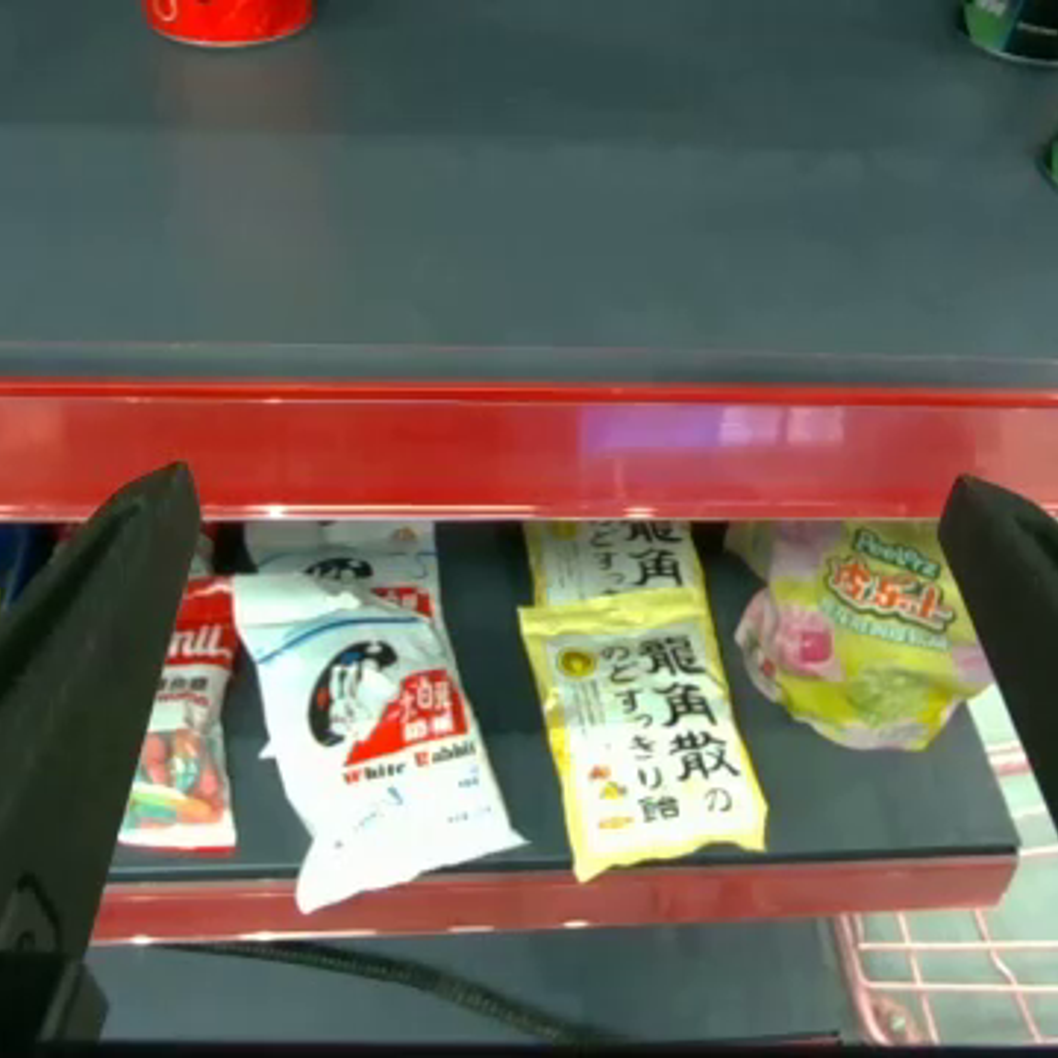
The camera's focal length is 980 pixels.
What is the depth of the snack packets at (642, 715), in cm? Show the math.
True size ≈ 17.8 cm
Endpoints: (616, 597), (674, 855)
Size in the image = sqrt((674 - 616)^2 + (855 - 597)^2) = 264 px
Distance from the camera = focal length * true size / size in the image = 980 * 17.8 / 264 = 66.1 cm
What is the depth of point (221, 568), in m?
0.663
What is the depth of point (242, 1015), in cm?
86.0
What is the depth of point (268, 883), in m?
0.564
